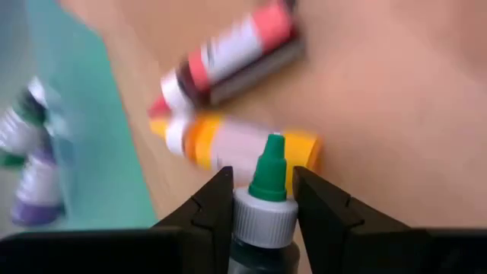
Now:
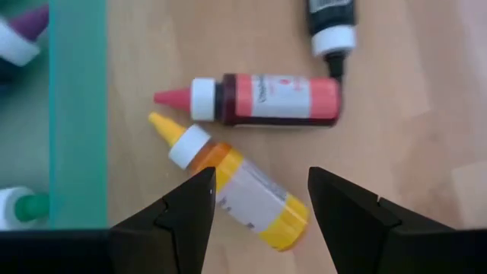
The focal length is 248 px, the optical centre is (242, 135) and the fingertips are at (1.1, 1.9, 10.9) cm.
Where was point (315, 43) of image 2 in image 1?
out of view
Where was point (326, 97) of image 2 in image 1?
[271, 20]
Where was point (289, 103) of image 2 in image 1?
[235, 49]
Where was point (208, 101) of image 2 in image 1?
[176, 90]
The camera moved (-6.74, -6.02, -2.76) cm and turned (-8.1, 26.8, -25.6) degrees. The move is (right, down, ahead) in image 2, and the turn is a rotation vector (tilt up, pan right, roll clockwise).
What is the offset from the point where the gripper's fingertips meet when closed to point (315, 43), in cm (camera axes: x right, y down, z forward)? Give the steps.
Match in image 1: out of view, so can't triangulate
Depth by eye: about 17.6 cm
Right of the camera = (x - centre x) * depth / focal length = (315 - 242) * 17.6 / 248 = 5.2 cm
Down from the camera = (y - centre y) * depth / focal length = (43 - 135) * 17.6 / 248 = -6.5 cm
From the fingertips = (right, down, depth) - fingertips = (5.2, -6.5, 17.6) - (1.1, 1.9, 10.9) = (4.1, -8.4, 6.7) cm
Between the fingers? no
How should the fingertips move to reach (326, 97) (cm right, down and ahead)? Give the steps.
Match in image 1: (271, 20)
Lens distortion: small
With the camera's turn undone = (271, 20) rotated by (8.1, -26.8, 25.6) degrees = (214, -26)
Shift in y = -26 - 97 = -123 px
Pixels from centre = -26 - 135 = -161 px
Depth = (focal length * move down - pixels from centre * move ahead) / shift = (248 * (-6.02) - (-161) * (-2.76)) / (-123) = (-1492.96 - 444.36) / (-123) = -1937.32 / (-123) = 15.8 cm
Right of the camera = (x - centre x) * depth / focal length = (326 - 242) * 15.8 / 248 = 5.4 cm
Down from the camera = (y - centre y) * depth / focal length = (97 - 135) * 15.8 / 248 = -2.4 cm
From the fingertips = (right, down, depth) - fingertips = (5.4, -2.4, 15.8) - (1.1, 1.9, 10.9) = (4.3, -4.3, 4.9) cm
Between the fingers? no
